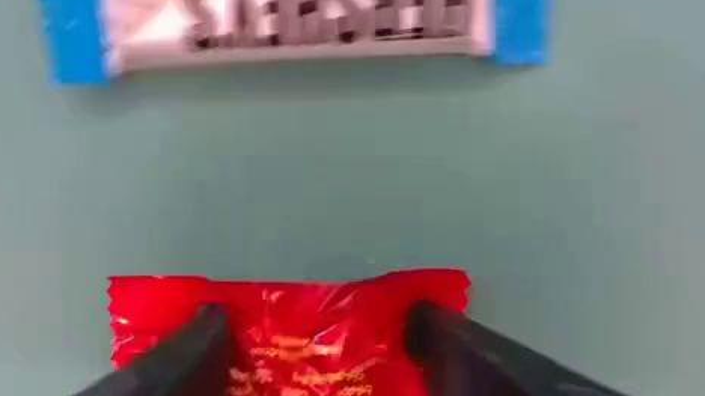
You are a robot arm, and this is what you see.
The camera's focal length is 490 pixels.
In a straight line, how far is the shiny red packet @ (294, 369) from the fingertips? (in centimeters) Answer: 2.0 cm
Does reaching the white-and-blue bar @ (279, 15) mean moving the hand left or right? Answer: Left
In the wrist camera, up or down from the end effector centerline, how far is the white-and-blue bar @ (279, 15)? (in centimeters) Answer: 6.2 cm up
